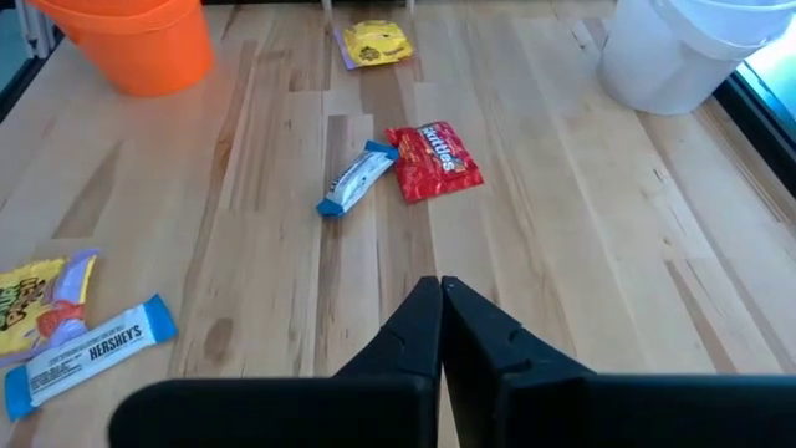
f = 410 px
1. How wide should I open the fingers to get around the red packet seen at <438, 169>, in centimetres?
6.7 centimetres
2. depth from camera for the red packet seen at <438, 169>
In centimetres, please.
35.1 centimetres
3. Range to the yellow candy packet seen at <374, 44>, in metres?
0.452 metres
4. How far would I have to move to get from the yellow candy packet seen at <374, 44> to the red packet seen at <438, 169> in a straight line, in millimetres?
195 millimetres
